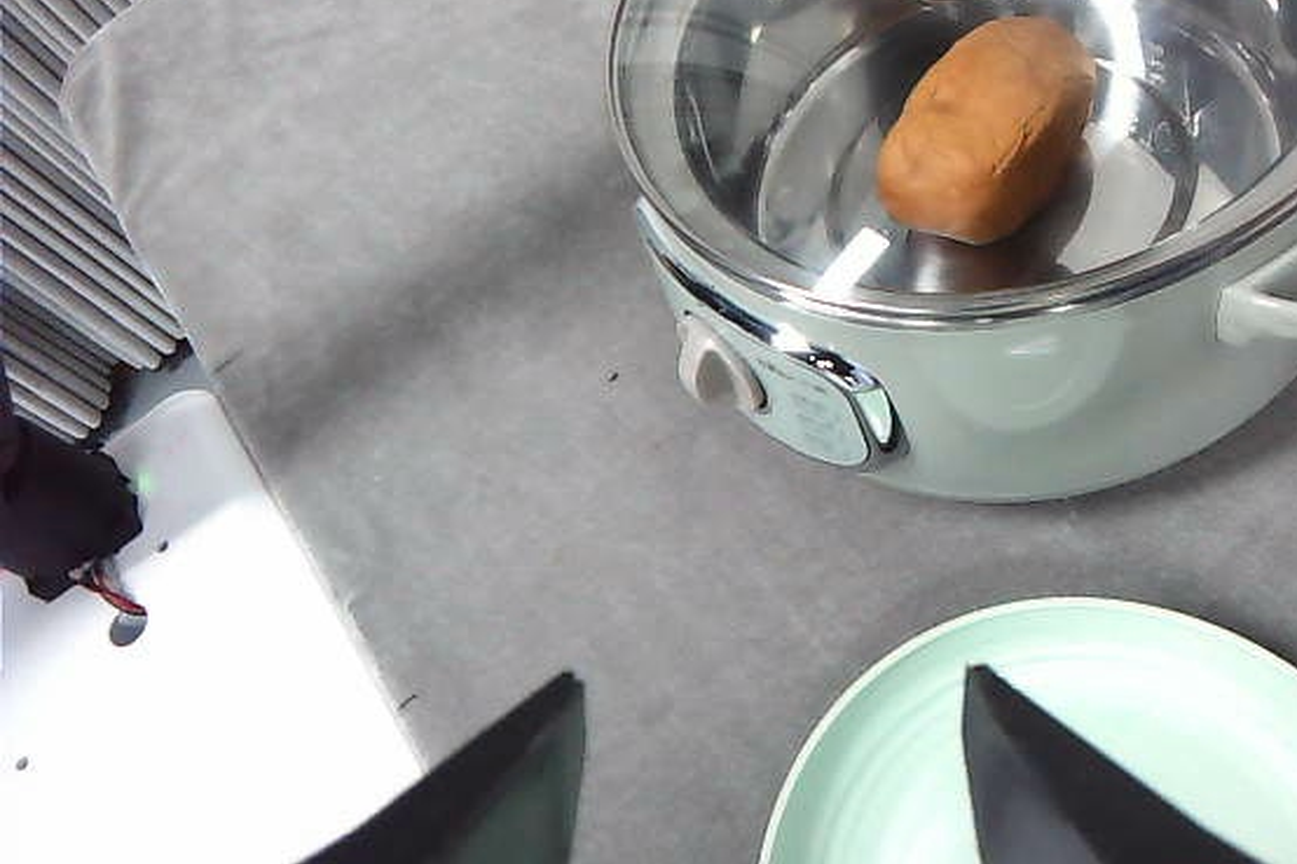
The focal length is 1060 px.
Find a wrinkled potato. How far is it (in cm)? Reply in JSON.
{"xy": [979, 148], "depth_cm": 34.6}
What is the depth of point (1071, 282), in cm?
27.1
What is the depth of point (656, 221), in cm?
33.1
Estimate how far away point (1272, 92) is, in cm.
36.3
